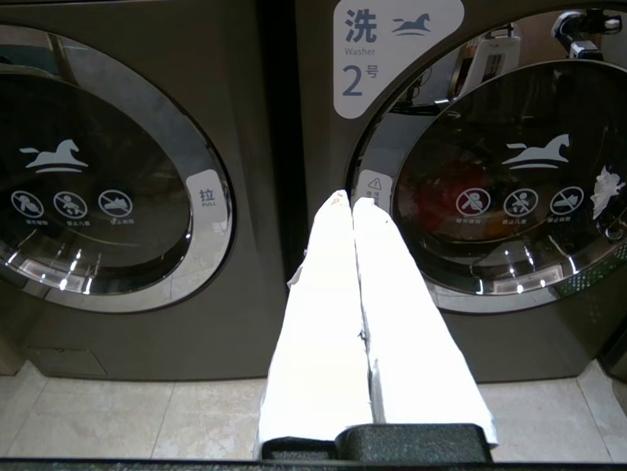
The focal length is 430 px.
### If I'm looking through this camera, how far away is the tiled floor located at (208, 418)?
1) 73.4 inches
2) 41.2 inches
2

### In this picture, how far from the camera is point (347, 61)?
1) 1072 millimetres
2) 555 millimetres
2

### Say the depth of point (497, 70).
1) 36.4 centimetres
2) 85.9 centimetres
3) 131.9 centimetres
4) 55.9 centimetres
4

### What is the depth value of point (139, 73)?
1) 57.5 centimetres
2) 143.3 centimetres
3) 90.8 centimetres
1

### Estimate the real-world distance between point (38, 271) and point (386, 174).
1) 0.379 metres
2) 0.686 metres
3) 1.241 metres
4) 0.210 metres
2

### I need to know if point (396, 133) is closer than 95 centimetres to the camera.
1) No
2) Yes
2

